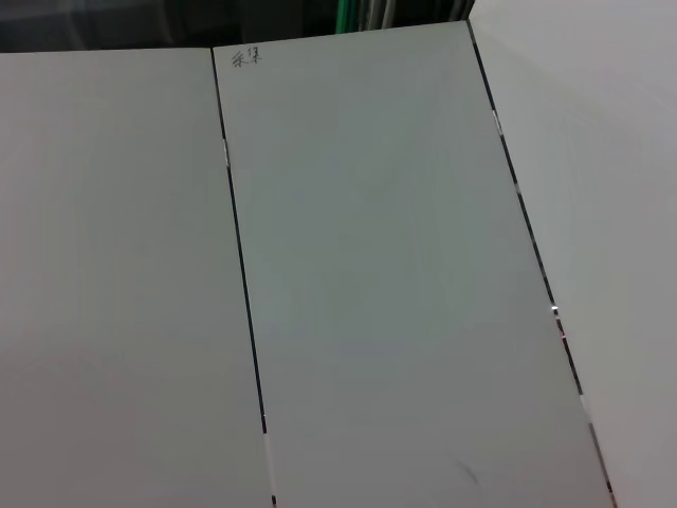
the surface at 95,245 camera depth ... 76 cm.
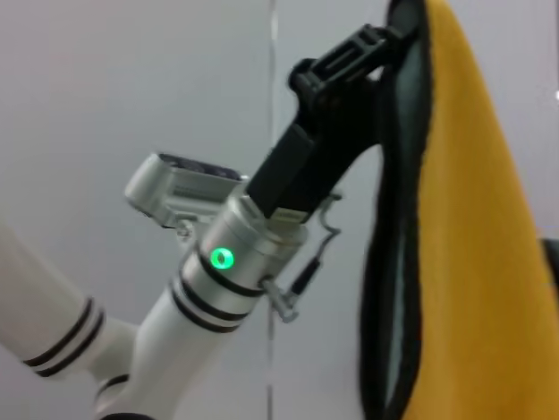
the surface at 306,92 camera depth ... 29 cm.
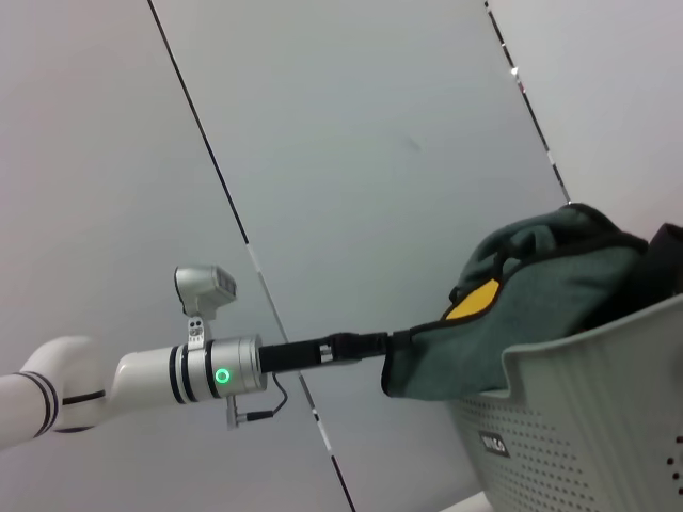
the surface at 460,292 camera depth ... 67 cm.
